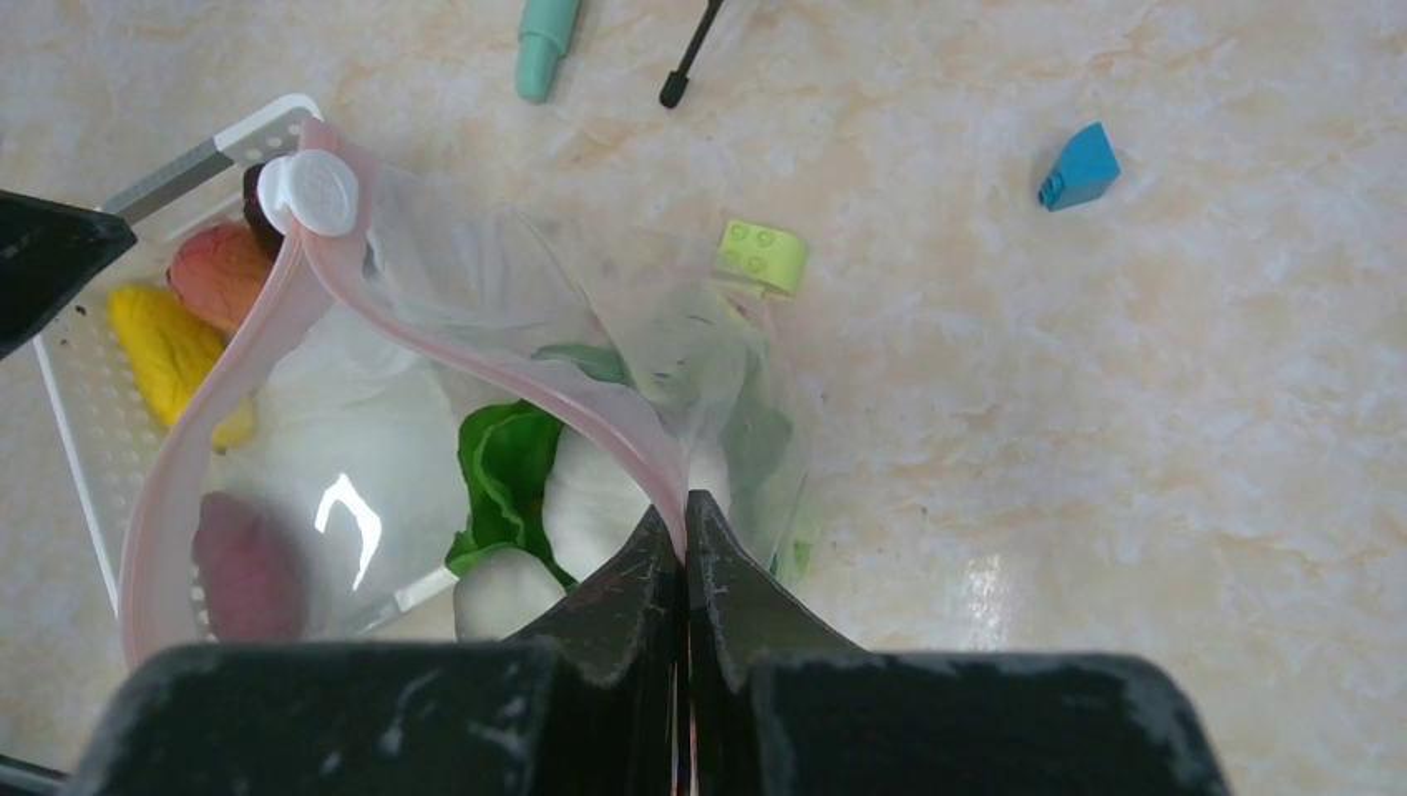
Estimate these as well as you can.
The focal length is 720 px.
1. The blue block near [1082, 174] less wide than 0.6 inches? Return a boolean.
false
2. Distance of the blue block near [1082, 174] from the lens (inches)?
15.0 inches
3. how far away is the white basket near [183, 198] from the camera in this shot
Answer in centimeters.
43.4 centimeters
